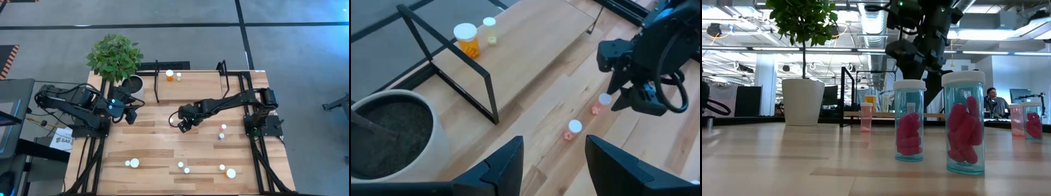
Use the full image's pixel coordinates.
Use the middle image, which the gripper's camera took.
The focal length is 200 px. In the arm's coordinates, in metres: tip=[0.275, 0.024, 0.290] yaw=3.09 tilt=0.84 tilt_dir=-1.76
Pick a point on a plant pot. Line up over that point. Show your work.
Plant pot: pixel (384, 133)
Going straight down, the gripper lands at: (520, 192)
Error right in the image ≈ -0.192 m
Error up in the image ≈ 0.061 m
Image right, in the arm's axes = (cos(yaw), sin(yaw)) = (cos(3.09), sin(3.09)) = (-0.999, 0.052)
Image up, in the arm's axes = (-sin(yaw), cos(yaw)) = (-0.052, -0.999)
Move = error right × image right + error up × image up = -0.192 × (-0.999, 0.052) + 0.061 × (-0.052, -0.999) = (0.189, -0.071) m
New position = tip + move = (0.275, 0.024) + (0.189, -0.071) = (0.464, -0.047) m
Distance to move = √(0.189² + (-0.071)²) = 0.202 m
Lined up before the move (within 0.02 m)? 0.202 ≥ 0.02, so no
